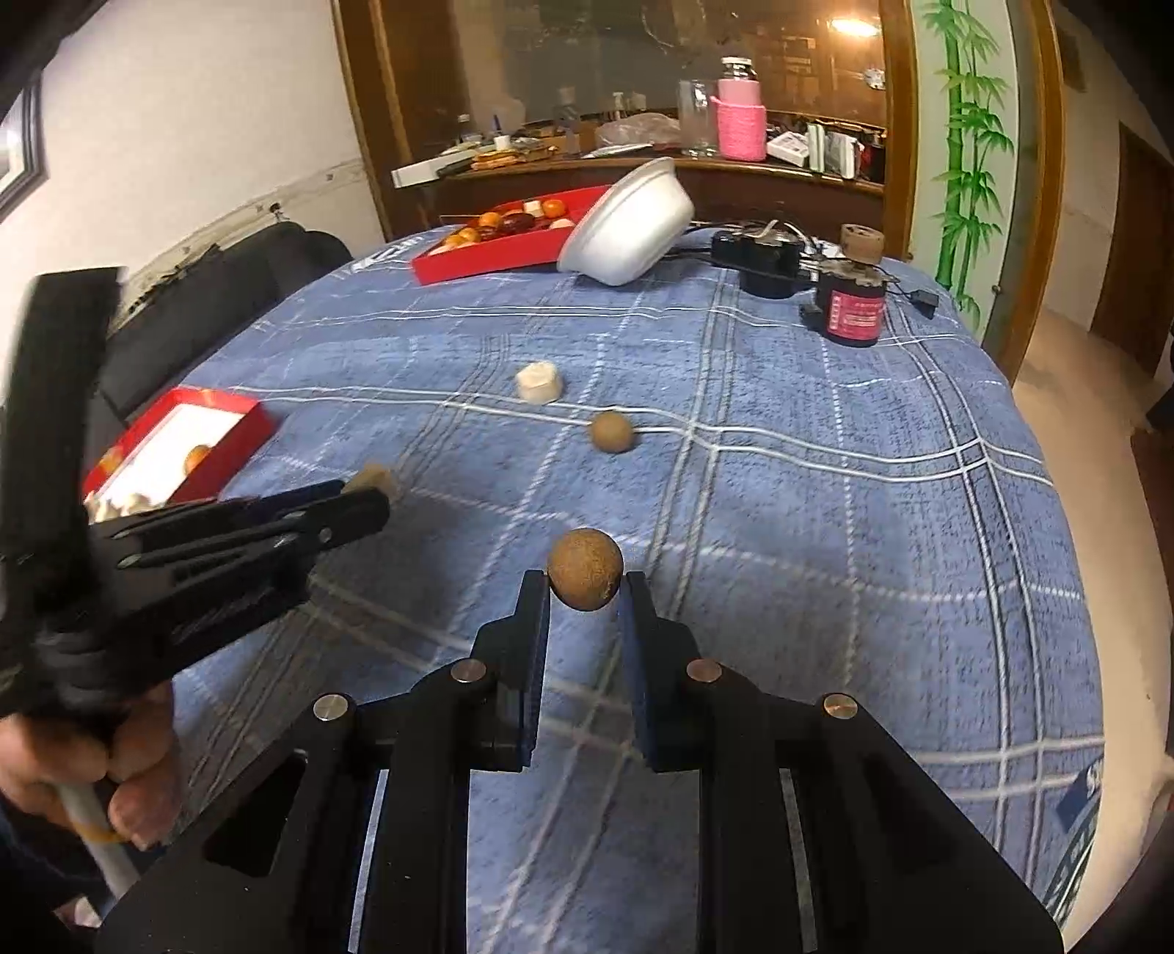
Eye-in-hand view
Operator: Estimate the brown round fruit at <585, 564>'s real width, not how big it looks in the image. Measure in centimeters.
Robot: 2.0 cm
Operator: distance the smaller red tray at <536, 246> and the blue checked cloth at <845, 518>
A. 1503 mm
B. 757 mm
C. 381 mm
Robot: C.
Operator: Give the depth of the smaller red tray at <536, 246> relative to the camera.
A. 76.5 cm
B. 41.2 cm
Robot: B.
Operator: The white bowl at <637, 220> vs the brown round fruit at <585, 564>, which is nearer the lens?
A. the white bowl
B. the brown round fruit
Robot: B.
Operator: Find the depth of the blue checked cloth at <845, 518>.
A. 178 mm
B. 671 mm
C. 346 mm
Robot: A.
